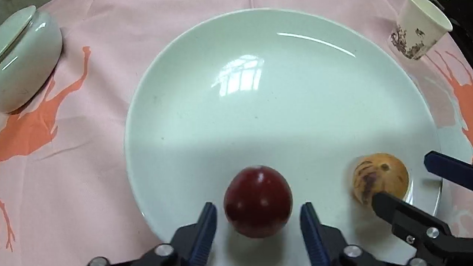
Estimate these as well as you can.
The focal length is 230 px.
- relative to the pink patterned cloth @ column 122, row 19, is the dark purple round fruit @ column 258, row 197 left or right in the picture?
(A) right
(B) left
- A
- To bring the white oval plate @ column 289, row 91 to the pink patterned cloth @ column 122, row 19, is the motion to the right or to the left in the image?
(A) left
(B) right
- A
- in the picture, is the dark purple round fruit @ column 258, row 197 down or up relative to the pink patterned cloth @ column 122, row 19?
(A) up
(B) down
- B
